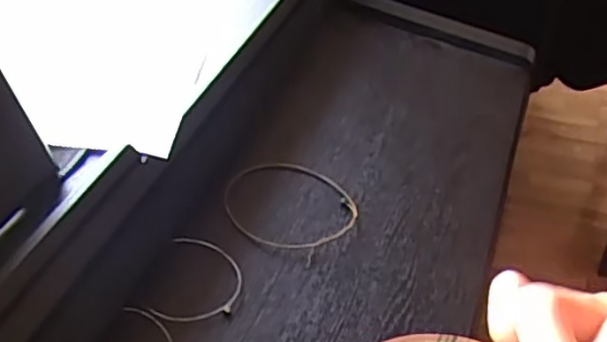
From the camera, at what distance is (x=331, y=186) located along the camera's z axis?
0.48 meters

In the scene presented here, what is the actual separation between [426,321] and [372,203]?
0.10 meters

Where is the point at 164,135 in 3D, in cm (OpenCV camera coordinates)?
(-19.9, -5.0, 96.0)

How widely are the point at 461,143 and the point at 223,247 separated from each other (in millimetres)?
215

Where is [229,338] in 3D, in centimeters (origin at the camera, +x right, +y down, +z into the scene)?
(-4.3, 9.6, 37.8)

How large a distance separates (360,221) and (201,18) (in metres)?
0.42

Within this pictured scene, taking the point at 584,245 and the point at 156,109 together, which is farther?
the point at 584,245

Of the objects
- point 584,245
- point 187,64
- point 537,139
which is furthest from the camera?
point 537,139

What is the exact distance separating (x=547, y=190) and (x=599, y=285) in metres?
0.25

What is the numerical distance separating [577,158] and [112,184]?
1.51 m

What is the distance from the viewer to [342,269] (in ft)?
1.40

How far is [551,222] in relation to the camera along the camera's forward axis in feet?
4.85

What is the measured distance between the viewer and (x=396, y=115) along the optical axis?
543 millimetres

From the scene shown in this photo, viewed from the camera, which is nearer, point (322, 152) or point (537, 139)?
point (322, 152)

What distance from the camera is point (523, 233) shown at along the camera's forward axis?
56.97 inches

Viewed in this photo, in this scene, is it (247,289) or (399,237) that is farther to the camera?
(399,237)

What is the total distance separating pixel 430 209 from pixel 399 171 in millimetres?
41

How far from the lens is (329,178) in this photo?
1.583 feet

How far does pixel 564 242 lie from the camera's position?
1.46 m

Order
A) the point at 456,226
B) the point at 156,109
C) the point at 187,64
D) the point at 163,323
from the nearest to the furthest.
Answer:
1. the point at 163,323
2. the point at 456,226
3. the point at 187,64
4. the point at 156,109

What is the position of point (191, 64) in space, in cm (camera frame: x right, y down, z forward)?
(-14.3, -13.6, 86.1)

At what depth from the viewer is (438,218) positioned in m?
0.47

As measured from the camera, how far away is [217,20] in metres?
0.76
